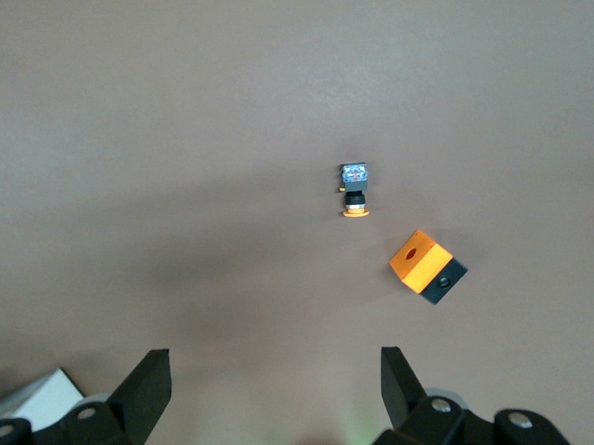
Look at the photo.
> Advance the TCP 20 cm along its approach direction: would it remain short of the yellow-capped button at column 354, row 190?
Yes
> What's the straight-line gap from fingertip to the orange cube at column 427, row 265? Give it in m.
The fingertips are 0.385 m from the orange cube at column 427, row 265.
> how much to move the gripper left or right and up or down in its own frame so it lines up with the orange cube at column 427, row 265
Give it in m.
In gripper coordinates, pointing the fingers straight at the orange cube at column 427, row 265 calls for a shift of 0.192 m to the right and 0.037 m down.
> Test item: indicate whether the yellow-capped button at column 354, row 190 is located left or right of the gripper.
Looks like right.
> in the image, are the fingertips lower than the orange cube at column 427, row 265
Yes.
